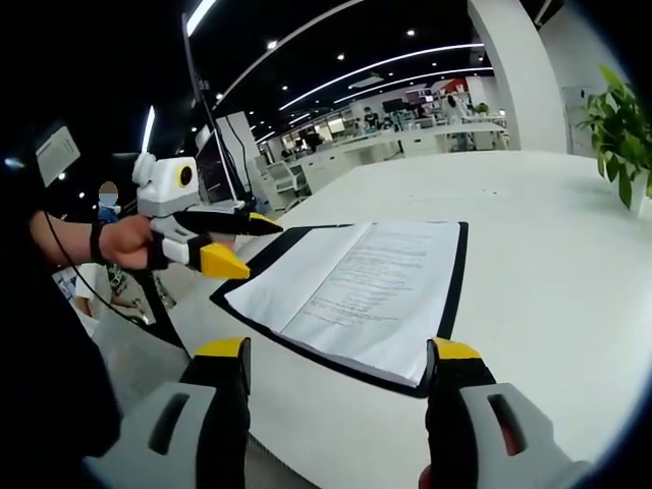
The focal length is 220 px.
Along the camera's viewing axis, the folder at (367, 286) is 29 cm out.
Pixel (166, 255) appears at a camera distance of 17 cm.
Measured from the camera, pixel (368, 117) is 487 cm away.
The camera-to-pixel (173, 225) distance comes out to 18 cm.
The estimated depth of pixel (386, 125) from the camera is 485 cm.
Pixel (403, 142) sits 210 cm from the camera.
